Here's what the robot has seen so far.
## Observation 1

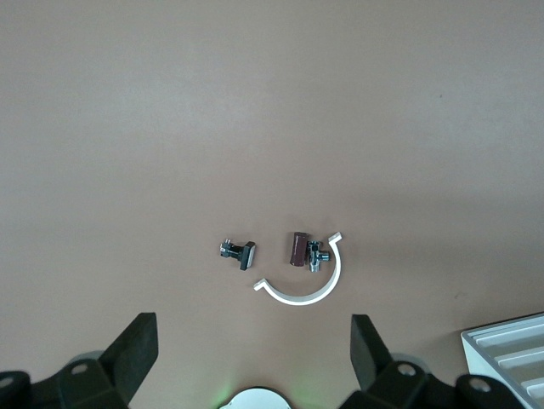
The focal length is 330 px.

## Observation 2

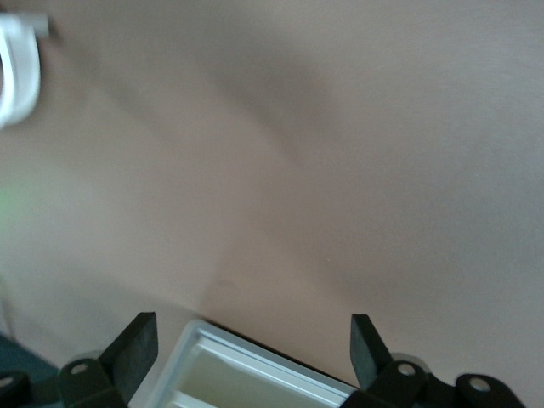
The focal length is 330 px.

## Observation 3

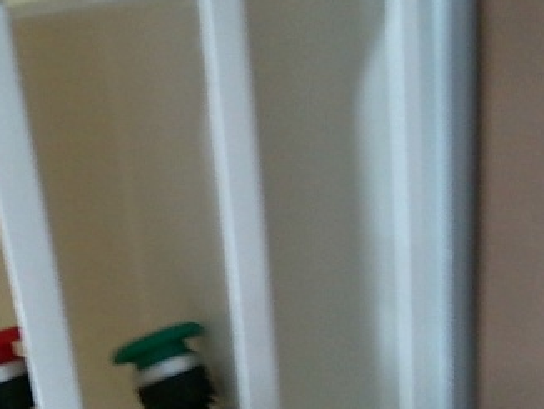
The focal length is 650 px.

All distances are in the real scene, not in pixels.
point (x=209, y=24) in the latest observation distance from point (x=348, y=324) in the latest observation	14.5 cm
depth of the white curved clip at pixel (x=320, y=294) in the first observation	64.5 cm
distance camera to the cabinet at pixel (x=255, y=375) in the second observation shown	39.7 cm
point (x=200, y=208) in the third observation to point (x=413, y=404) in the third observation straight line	11.3 cm
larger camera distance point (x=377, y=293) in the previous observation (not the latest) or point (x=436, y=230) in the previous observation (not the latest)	point (x=377, y=293) in the previous observation (not the latest)
